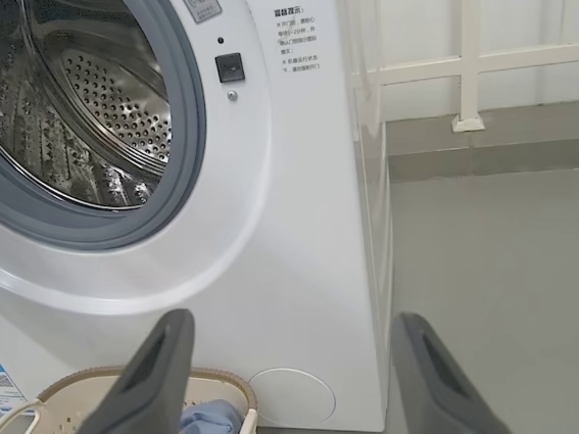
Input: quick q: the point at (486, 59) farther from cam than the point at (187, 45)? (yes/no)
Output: Yes
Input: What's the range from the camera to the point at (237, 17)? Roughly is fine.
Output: The camera is 39 centimeters from the point at (237, 17).
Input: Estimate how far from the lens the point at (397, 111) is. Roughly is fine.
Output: Around 128 centimeters.
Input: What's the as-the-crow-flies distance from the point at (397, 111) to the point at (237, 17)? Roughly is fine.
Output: It comes to 94 centimeters.
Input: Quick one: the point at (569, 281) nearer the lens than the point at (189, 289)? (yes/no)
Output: No
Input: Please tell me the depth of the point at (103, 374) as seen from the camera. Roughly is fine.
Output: It's 60 centimeters away.
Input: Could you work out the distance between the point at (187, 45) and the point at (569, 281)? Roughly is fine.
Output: The distance is about 69 centimeters.
